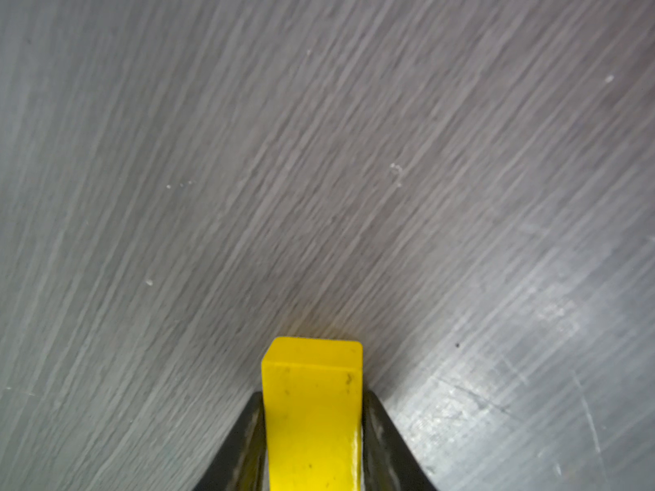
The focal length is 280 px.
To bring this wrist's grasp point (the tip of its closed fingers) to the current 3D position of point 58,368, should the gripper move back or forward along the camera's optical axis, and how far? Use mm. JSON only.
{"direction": "forward", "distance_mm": 22}

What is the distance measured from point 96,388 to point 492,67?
0.181m

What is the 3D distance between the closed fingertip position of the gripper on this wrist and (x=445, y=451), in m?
0.046

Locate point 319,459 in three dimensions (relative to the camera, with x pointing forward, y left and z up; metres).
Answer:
(0.085, 0.003, -0.062)

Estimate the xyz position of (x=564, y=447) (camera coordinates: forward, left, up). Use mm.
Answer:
(89, -76, -60)

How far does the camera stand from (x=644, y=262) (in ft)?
0.252

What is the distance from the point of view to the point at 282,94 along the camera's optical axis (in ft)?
0.272

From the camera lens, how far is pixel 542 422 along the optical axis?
8.9 centimetres

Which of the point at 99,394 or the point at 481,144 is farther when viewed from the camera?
the point at 99,394

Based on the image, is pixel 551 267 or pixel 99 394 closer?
pixel 551 267

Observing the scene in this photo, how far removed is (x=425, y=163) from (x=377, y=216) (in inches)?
0.77

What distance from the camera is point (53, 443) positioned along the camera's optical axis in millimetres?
127

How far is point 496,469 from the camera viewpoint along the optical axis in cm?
9.4

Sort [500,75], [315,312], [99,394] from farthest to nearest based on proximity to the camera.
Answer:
1. [99,394]
2. [315,312]
3. [500,75]

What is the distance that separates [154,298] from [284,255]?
2.17 inches

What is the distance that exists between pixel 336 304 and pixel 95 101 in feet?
0.345

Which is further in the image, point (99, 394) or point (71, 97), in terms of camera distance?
point (99, 394)

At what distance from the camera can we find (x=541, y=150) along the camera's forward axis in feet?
0.248

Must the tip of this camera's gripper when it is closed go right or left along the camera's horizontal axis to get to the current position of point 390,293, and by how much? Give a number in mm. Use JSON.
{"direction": "right", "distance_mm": 22}

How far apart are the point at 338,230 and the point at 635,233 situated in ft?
0.262

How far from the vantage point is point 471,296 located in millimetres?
85

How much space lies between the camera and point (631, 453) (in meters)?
0.087

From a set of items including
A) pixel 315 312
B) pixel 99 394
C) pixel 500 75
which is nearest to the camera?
pixel 500 75

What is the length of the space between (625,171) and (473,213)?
37 mm

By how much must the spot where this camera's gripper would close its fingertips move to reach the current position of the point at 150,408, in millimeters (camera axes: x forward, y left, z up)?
(18, 72, -13)

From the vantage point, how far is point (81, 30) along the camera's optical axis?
0.291 ft

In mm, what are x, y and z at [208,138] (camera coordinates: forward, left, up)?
(89, 39, 33)
